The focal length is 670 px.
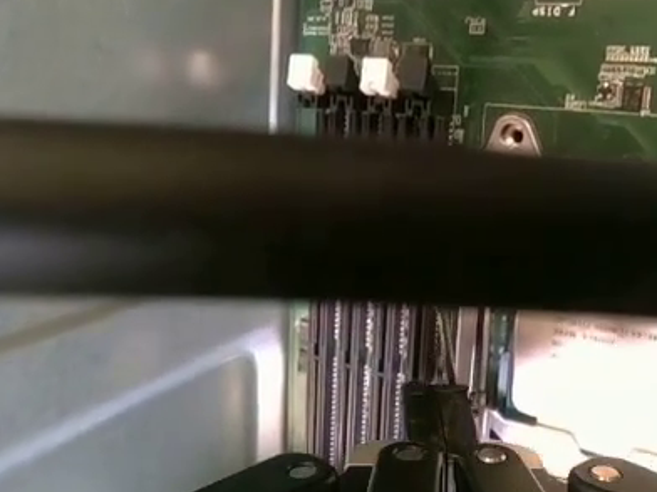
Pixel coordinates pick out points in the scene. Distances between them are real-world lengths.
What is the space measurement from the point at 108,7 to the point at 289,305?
9.7 centimetres

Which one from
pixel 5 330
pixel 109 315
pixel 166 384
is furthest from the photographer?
pixel 166 384

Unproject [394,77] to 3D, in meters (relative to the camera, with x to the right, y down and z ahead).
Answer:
(0.015, -0.039, 0.151)

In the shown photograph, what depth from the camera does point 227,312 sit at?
0.178m

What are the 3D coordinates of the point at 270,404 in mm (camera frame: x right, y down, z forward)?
(-17, 47, 204)

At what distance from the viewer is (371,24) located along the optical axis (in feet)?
0.552

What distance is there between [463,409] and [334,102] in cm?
7.9

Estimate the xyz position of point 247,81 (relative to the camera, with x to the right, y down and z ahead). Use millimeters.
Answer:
(-21, -43, 173)

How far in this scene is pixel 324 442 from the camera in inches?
7.83

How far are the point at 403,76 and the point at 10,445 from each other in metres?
0.108

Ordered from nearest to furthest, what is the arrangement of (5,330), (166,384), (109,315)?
(5,330) → (109,315) → (166,384)

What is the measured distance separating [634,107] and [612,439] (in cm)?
7.5

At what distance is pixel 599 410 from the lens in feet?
0.490

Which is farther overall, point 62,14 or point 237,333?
point 237,333

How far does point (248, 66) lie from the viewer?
0.173 m

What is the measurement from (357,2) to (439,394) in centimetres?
10.0

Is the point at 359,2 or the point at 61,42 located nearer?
the point at 61,42

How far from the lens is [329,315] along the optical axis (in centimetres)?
19.0

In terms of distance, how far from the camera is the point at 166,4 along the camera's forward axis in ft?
0.476

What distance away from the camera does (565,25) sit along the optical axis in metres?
0.144

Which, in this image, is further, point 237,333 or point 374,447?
point 237,333

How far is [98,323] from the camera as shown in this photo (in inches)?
5.57

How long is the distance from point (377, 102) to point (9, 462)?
106 millimetres
